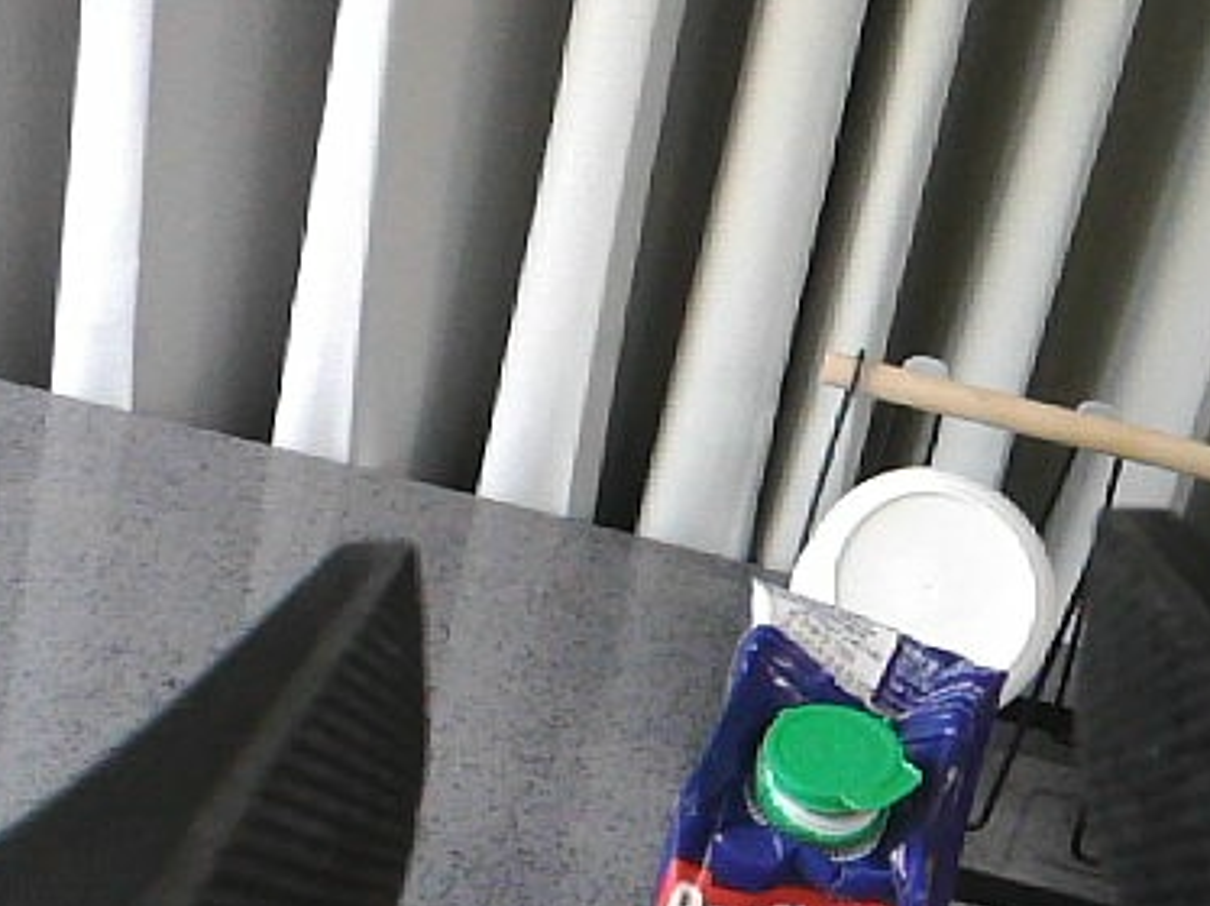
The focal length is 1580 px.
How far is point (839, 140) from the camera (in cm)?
75.4
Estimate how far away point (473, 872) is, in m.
0.563
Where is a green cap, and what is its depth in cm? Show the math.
Location: (829, 771)
Edge pixels: (758, 757), (908, 794)
Size in the image = √((908 - 758)² + (794 - 757)²) = 154 px
Physical size ≈ 3.3 cm
Distance = focal length · physical size / size in the image = 1580 · 3.3 / 154 = 33.9 cm
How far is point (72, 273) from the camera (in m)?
0.801
